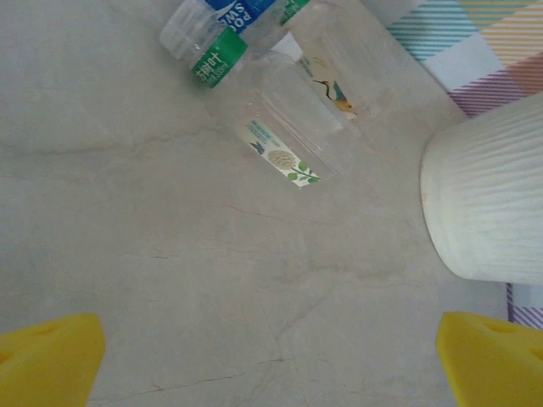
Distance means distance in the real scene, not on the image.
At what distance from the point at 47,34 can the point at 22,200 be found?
10.0 cm

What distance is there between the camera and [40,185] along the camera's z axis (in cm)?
18.0

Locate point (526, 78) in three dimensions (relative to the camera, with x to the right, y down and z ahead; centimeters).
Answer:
(38.9, -18.9, 49.3)

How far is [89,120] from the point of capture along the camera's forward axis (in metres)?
0.200

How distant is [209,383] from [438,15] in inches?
19.42

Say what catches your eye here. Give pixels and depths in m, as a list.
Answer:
- cream-white bin [488,204]: 0.365 m

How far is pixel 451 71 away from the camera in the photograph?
505 millimetres

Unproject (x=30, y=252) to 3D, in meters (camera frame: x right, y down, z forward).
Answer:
(-0.124, 0.025, 0.173)

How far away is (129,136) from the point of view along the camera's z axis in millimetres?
214

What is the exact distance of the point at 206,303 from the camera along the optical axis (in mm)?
228

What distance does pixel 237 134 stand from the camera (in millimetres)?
257

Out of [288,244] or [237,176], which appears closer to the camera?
[237,176]

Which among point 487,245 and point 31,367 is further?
point 487,245

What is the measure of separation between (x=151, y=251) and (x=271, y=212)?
10.3 centimetres

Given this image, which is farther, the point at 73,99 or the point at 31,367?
the point at 73,99

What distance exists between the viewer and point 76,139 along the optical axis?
194mm

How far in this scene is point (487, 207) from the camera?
1.201 ft

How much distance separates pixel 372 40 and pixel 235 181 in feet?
0.967
